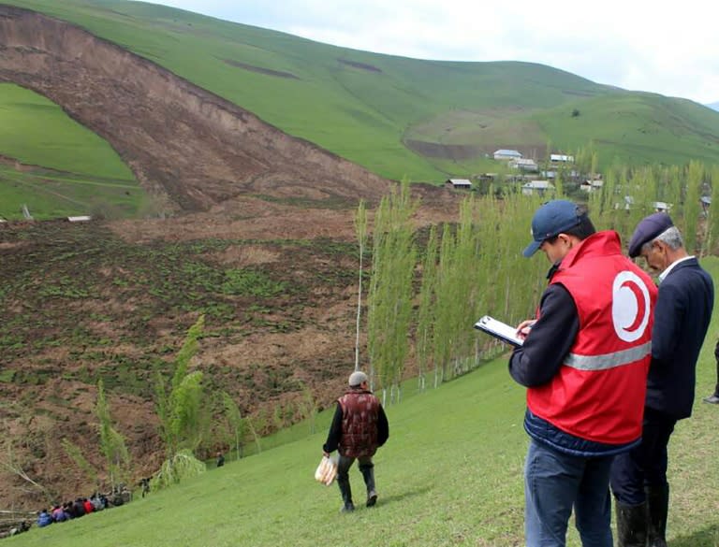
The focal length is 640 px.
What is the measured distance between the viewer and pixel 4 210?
64562 mm

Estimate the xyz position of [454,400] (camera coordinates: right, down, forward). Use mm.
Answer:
(3958, 5304, 26750)

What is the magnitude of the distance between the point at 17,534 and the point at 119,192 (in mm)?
62930

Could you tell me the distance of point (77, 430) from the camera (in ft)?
94.9

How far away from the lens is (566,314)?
400cm

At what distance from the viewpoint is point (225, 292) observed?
5334 centimetres

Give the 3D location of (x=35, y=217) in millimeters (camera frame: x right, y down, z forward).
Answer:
(-33341, -5773, 66000)

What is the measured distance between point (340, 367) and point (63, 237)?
1407 inches

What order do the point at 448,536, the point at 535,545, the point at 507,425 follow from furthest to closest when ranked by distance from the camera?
the point at 507,425
the point at 448,536
the point at 535,545

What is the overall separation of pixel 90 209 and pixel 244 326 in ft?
120

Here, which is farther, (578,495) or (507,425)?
(507,425)

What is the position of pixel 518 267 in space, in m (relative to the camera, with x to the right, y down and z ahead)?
(10.32, -0.37, 41.78)

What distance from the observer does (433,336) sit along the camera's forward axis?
36.5 metres

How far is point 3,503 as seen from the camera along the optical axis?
2350 cm

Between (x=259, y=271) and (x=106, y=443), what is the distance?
117 ft

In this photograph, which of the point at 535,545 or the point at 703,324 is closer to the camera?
the point at 535,545

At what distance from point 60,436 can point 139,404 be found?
4798 mm

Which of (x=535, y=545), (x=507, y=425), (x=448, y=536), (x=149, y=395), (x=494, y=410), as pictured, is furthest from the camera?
(x=149, y=395)

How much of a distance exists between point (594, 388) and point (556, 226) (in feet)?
3.77

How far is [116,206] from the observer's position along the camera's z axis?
246ft

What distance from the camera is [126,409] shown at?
1255 inches

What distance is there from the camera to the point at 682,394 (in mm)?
5277

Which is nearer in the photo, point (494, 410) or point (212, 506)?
point (212, 506)
